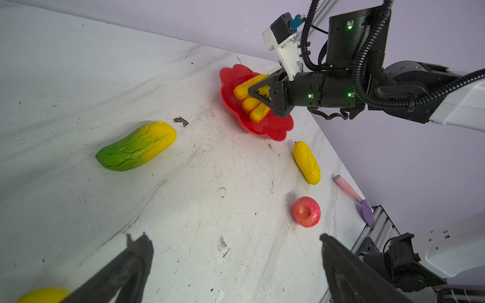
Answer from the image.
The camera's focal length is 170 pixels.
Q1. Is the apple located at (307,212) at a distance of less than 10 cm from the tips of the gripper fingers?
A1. nope

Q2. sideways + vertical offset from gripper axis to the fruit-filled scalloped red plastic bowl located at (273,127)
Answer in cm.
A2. The in-plane displacement from the gripper axis to the fruit-filled scalloped red plastic bowl located at (273,127) amounts to 11.2 cm right and 8.7 cm down.

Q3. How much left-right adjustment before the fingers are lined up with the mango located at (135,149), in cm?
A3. Around 15.4 cm left.

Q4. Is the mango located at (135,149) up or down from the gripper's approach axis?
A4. To aim directly at the mango located at (135,149), the end effector must shift, in its own frame, down.

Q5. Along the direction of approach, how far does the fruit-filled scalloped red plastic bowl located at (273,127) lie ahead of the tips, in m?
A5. The fruit-filled scalloped red plastic bowl located at (273,127): 0.420 m.

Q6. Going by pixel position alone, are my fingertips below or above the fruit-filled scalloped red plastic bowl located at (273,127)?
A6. In the picture, the fingertips are below the fruit-filled scalloped red plastic bowl located at (273,127).

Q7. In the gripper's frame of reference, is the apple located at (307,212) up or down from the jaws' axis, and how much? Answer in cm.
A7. The up/down offset of the apple located at (307,212) from the tool axis, in the end effector's frame, is 20.0 cm down.

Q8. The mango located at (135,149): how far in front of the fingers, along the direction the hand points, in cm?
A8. 17.4 cm forward.

